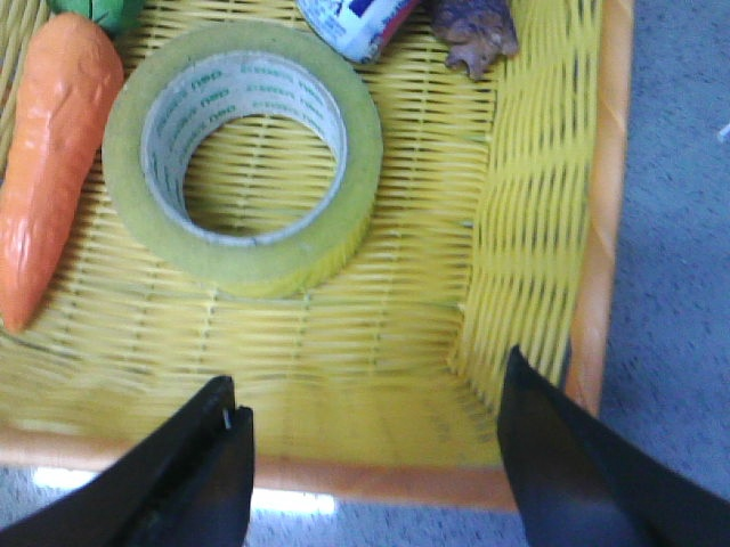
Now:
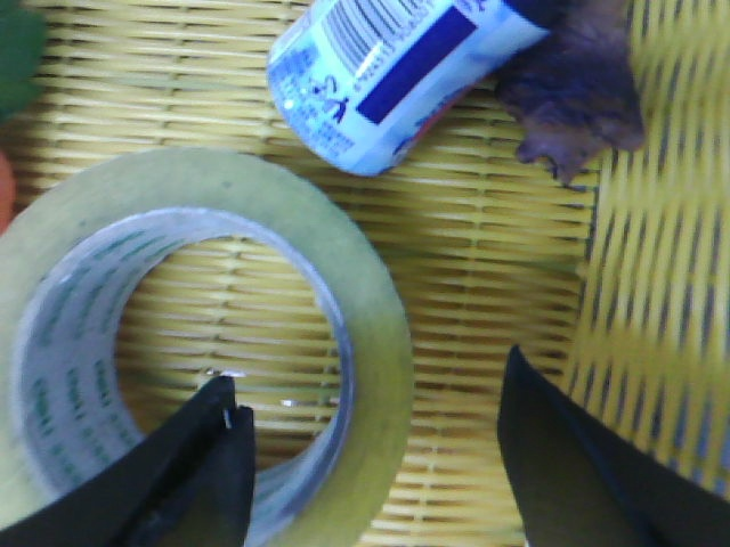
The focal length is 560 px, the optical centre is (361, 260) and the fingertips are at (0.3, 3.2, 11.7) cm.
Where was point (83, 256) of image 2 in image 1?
[188, 78]
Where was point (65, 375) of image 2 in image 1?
[163, 166]
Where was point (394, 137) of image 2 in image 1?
[369, 29]
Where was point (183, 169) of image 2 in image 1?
[247, 29]
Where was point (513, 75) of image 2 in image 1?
[439, 8]
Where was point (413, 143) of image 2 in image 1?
[381, 40]
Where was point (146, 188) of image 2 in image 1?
[227, 39]
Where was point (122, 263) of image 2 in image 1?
[200, 108]
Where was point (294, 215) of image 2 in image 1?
[312, 57]
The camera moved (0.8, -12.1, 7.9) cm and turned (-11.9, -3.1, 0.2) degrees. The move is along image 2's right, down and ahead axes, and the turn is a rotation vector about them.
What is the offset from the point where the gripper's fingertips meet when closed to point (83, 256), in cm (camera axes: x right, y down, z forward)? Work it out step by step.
Match in image 1: (188, 78)
Lens distortion: small
With the camera's turn undone = (188, 78) rotated by (11.9, 3.1, -0.2) degrees = (205, -57)
Shift in y = -57 - 256 = -313 px
Pixels from centre = -57 - 260 = -317 px
Depth = (focal length * move down - pixels from centre * move ahead) / shift = (560 * (-12.1) - (-317) * 7.9) / (-313) = (-6776 - (-2504.3)) / (-313) = -4271.7 / (-313) = 13.6 cm
Right of the camera = (x - centre x) * depth / focal length = (83 - 361) * 13.6 / 560 = -6.8 cm
Down from the camera = (y - centre y) * depth / focal length = (256 - 260) * 13.6 / 560 = -0.1 cm
Offset = (right, down, depth) - fingertips = (-6.8, -0.1, 13.6) - (0.3, 3.2, 11.7) = (-7.1, -3.3, 1.9) cm
Would closing now pinch that exact spot? no
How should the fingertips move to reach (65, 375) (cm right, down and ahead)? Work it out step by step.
Match in image 1: (163, 166)
Lens distortion: small
With the camera's turn undone = (163, 166) rotated by (11.9, 3.1, -0.2) degrees = (186, 44)
Shift in y = 44 - 375 = -331 px
Pixels from centre = 44 - 260 = -216 px
Depth = (focal length * move down - pixels from centre * move ahead) / shift = (560 * (-12.1) - (-216) * 7.9) / (-331) = (-6776 - (-1706.4)) / (-331) = -5069.6 / (-331) = 15.3 cm
Right of the camera = (x - centre x) * depth / focal length = (65 - 361) * 15.3 / 560 = -8.1 cm
Down from the camera = (y - centre y) * depth / focal length = (375 - 260) * 15.3 / 560 = 3.1 cm
Offset = (right, down, depth) - fingertips = (-8.1, 3.1, 15.3) - (0.3, 3.2, 11.7) = (-8.4, -0.1, 3.6) cm
Would closing now pinch that exact spot? no
